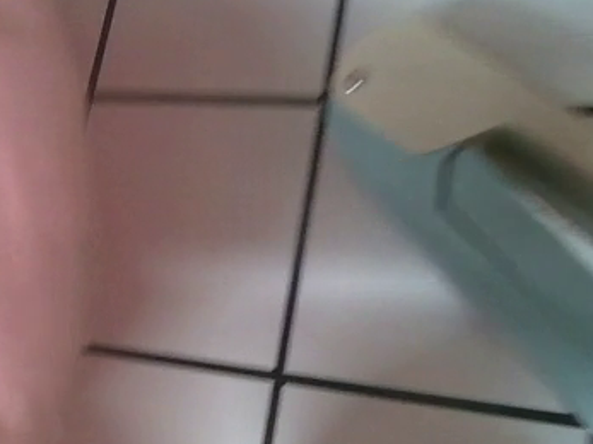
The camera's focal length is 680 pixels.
- Which is the far one, the spot at (x=434, y=439) or the spot at (x=269, y=255)?
- The spot at (x=269, y=255)
- Which one's further back, the spot at (x=527, y=422) or the spot at (x=193, y=128)?
- The spot at (x=193, y=128)
- Is the spot at (x=193, y=89) farther from the camera than the spot at (x=252, y=422), or is it the other way around?
- The spot at (x=193, y=89)
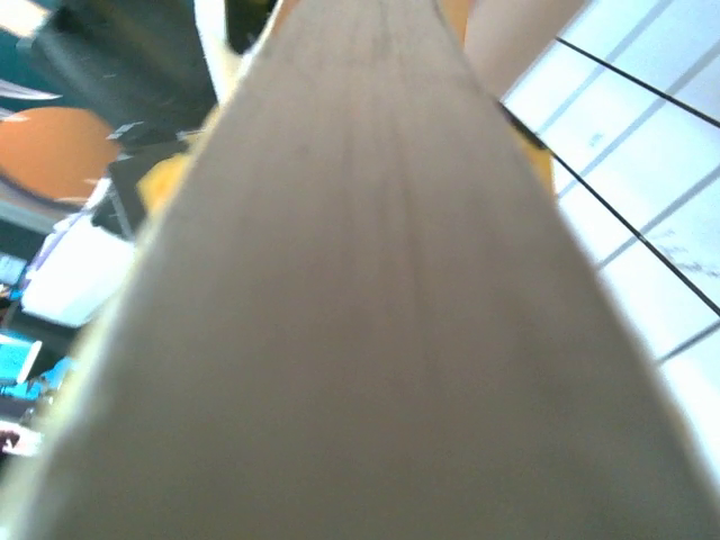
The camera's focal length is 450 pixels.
- Which is the far one, the spot at (x=703, y=286) or the spot at (x=581, y=126)?
- The spot at (x=581, y=126)
- Which one's further back, the spot at (x=494, y=83) or the spot at (x=54, y=63)?
- The spot at (x=494, y=83)
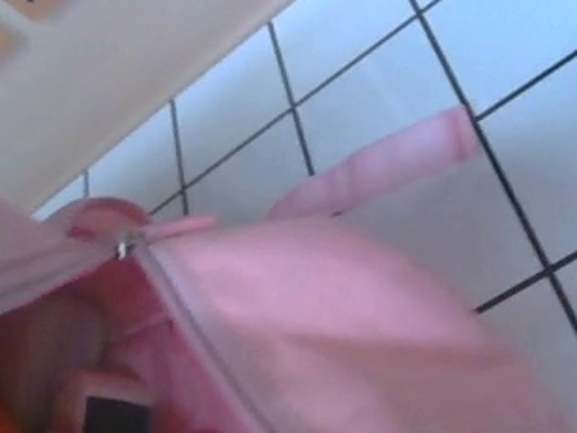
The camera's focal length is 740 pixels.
- Which is the far one, the spot at (x=394, y=122) or the spot at (x=225, y=150)?
- The spot at (x=225, y=150)
- Which one's further back, the spot at (x=98, y=158) or the spot at (x=497, y=285)?
- The spot at (x=98, y=158)
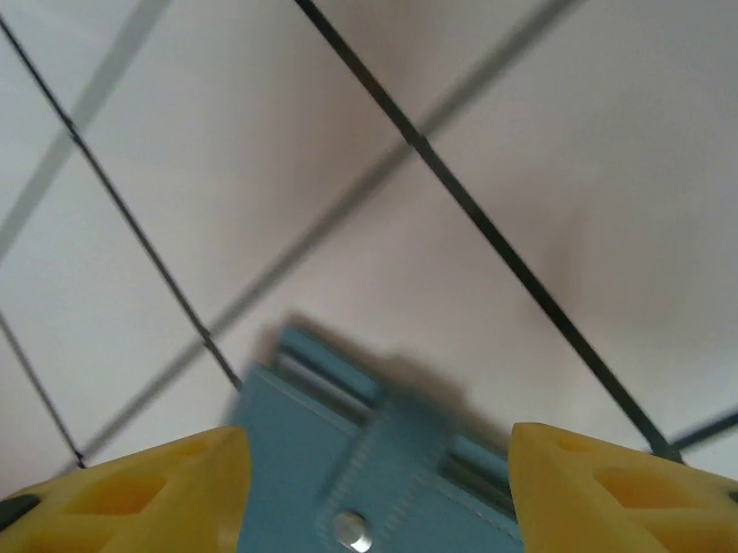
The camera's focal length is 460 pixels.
- Which is the far one, the spot at (x=702, y=357) or the spot at (x=363, y=73)?
- The spot at (x=363, y=73)
- Which one's further back, the spot at (x=241, y=353) or the spot at (x=532, y=167)?
- The spot at (x=241, y=353)
